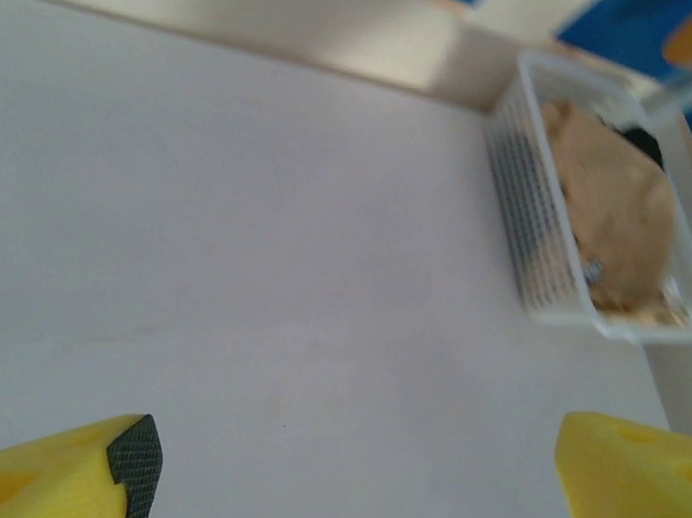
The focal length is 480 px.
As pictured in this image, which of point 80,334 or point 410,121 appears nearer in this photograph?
point 80,334

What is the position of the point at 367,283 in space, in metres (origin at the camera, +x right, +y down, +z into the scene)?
(0.021, 0.024, 0.461)

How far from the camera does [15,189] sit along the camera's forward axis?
0.34 m

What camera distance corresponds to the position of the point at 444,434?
1.467ft

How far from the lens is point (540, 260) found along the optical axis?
52.6cm

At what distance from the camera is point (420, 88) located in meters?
0.60

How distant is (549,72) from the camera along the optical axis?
1.901 ft

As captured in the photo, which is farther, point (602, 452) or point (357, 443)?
point (357, 443)

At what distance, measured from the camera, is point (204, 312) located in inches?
14.74

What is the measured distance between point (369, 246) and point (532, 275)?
0.660ft

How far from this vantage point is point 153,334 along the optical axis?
13.79 inches

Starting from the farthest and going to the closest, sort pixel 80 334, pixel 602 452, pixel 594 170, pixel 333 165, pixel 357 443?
pixel 594 170 → pixel 333 165 → pixel 357 443 → pixel 80 334 → pixel 602 452

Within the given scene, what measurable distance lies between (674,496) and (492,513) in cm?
44.8

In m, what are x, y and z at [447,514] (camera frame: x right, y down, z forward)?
(0.091, 0.229, 0.420)

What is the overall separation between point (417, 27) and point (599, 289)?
369mm

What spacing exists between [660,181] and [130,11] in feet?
2.08

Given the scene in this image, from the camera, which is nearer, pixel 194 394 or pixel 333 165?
pixel 194 394

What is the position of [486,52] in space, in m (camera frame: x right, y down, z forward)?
(0.165, -0.243, 0.554)

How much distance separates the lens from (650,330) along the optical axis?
0.50 meters

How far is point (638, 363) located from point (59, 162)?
0.71 metres

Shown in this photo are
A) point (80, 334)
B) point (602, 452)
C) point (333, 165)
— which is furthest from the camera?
point (333, 165)

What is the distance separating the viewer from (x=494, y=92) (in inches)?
24.81

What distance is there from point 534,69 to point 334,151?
0.28 metres
